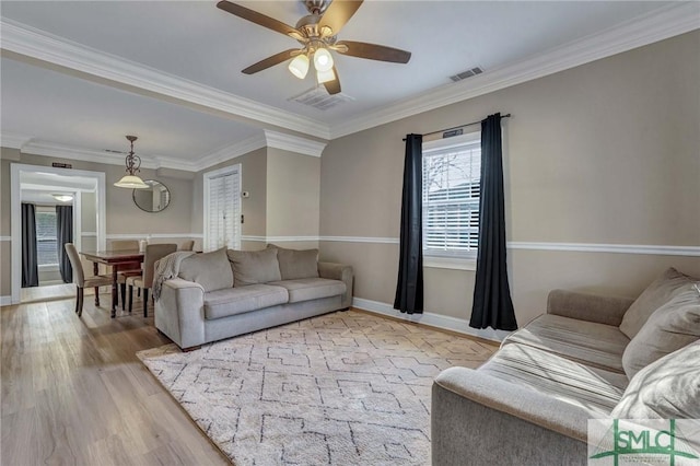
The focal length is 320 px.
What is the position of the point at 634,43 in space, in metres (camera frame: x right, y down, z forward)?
(2.23, -1.49, 2.47)

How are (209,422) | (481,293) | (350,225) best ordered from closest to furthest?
(209,422) < (481,293) < (350,225)

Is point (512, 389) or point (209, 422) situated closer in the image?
point (512, 389)

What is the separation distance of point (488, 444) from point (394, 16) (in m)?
2.66

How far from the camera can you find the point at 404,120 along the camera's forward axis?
3.98 meters

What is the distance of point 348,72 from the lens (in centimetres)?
316

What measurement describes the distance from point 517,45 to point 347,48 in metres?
1.58

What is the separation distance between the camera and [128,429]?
1.81 metres

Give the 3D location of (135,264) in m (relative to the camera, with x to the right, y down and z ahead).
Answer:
(-3.10, 0.45, 4.55)

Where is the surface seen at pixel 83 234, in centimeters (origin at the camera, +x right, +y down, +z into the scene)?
(-621, 4, 736)

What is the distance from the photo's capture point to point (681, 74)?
230 cm

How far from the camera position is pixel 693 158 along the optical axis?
2240 millimetres

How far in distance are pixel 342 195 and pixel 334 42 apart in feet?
8.61

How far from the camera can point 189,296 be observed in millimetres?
2877

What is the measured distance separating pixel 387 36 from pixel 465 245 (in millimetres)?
2192

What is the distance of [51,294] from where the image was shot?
17.2 ft

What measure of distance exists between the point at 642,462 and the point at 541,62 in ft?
10.4

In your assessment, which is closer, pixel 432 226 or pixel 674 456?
pixel 674 456

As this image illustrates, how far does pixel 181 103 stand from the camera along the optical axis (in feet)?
11.3

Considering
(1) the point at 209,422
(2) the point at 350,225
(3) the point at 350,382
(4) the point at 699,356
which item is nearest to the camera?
(4) the point at 699,356

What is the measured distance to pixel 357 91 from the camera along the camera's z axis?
360 cm

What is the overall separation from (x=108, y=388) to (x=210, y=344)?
35.8 inches

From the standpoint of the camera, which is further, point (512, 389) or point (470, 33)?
point (470, 33)
